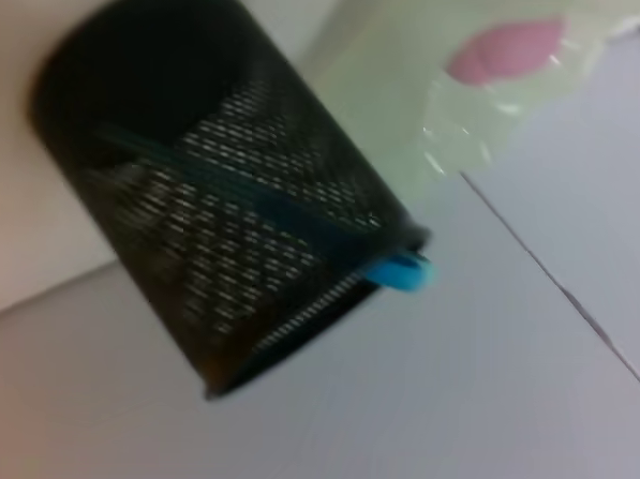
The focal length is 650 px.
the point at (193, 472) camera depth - 12.9 inches
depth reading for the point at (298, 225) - 6.6 inches
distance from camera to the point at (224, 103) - 7.1 inches
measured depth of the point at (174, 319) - 6.8 inches
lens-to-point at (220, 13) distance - 7.4 inches
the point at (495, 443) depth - 15.1 inches
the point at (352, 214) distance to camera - 6.6 inches
